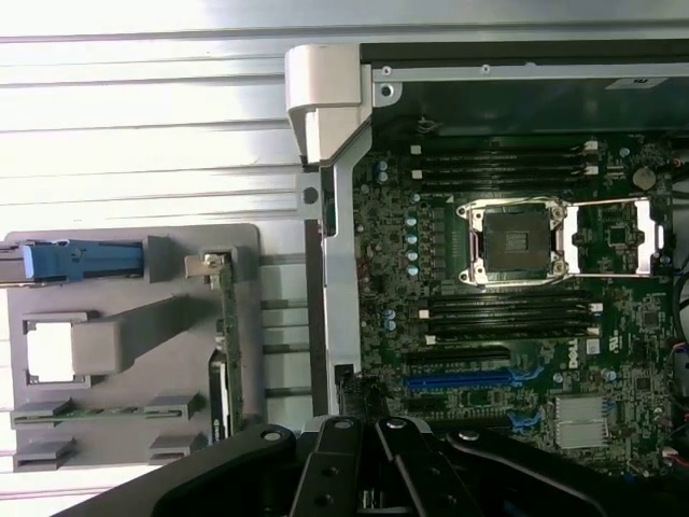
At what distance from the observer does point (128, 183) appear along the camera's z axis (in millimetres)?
370

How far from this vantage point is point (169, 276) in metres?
0.36

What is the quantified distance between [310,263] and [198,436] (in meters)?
0.18

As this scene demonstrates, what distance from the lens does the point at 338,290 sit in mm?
209

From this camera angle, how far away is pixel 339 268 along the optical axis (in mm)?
216

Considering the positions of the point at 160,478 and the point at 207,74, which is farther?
the point at 207,74

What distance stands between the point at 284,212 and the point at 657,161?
0.33 m

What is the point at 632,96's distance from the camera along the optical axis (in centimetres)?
27.1

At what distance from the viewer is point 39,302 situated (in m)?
0.36

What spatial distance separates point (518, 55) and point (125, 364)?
26.4 centimetres

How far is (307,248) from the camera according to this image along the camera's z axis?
35.9 centimetres

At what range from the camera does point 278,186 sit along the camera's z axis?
1.226 feet

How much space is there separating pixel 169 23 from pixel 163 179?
134mm

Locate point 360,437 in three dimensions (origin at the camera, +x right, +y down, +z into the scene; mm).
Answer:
(4, 41, 100)

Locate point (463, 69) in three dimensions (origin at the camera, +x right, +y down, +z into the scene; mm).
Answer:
(59, -96, 208)

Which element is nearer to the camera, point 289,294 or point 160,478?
point 160,478

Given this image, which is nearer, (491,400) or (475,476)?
(475,476)

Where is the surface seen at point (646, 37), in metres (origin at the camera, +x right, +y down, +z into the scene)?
(0.265, -0.198, 0.367)

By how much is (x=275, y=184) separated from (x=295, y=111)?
0.541ft

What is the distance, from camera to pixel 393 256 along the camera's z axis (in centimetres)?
36.0

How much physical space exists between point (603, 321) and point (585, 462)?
5.02 inches
